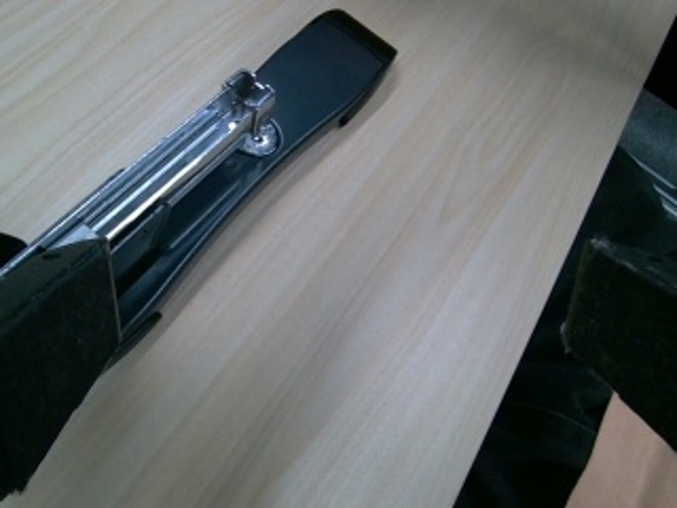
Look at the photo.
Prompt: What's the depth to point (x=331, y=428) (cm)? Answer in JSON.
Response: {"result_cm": 18.4}

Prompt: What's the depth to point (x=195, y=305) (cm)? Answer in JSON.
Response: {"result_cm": 18.8}

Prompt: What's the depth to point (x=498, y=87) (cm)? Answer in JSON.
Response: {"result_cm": 28.0}

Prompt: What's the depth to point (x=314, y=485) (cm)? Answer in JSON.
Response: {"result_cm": 17.4}

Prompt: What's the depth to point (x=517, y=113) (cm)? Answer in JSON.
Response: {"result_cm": 27.6}

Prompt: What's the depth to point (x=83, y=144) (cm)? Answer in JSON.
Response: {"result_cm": 20.1}

